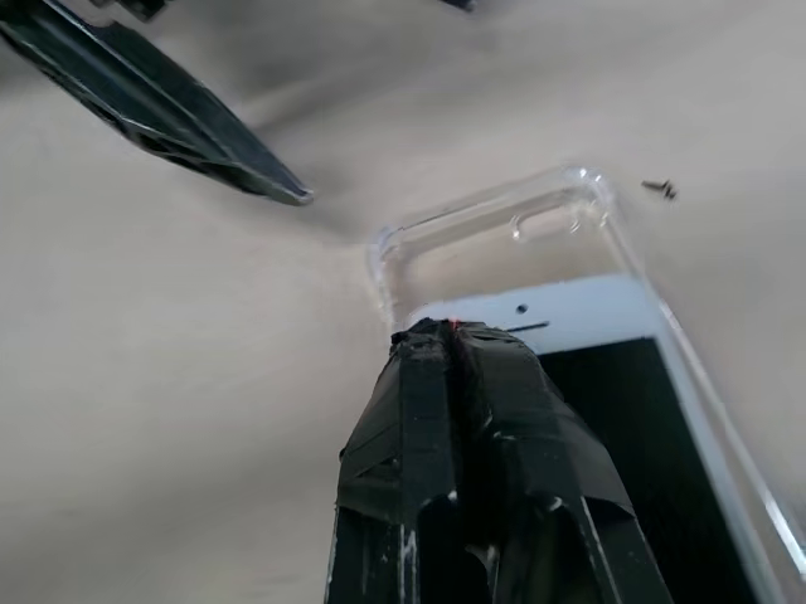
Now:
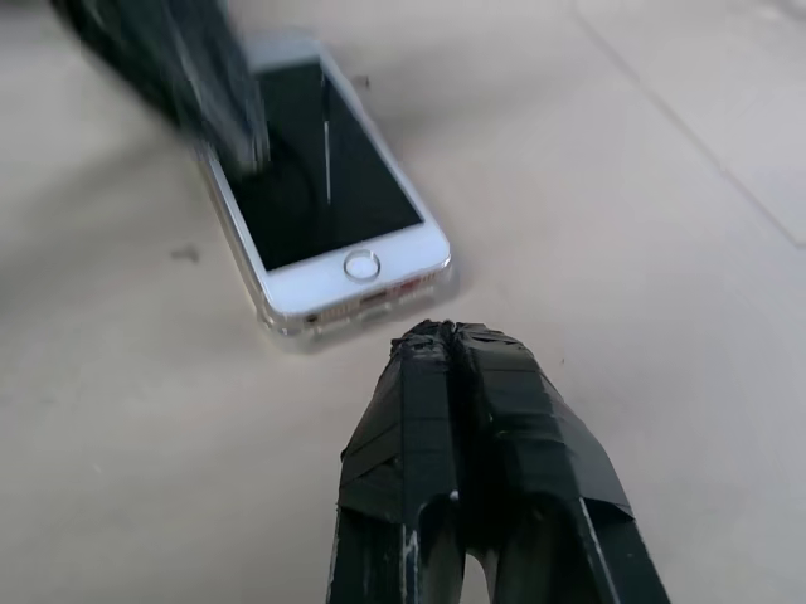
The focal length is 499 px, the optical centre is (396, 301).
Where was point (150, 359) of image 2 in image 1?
out of view
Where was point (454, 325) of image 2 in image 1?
on the gripper
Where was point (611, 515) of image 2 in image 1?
on the gripper
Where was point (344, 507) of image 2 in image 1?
on the gripper
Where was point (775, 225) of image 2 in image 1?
out of view
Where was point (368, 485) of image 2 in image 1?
on the gripper
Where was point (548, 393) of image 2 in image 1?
on the gripper
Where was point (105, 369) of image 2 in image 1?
out of view
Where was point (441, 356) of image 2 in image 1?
on the gripper
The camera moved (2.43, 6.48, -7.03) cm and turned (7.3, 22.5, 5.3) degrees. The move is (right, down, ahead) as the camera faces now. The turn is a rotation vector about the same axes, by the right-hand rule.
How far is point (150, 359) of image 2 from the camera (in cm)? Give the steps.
In image 1: out of view, so can't triangulate
Estimated depth ≈ 13.0 cm
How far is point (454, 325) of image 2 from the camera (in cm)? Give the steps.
In image 1: it moves with the camera, so can't triangulate
Estimated depth ≈ 9.1 cm
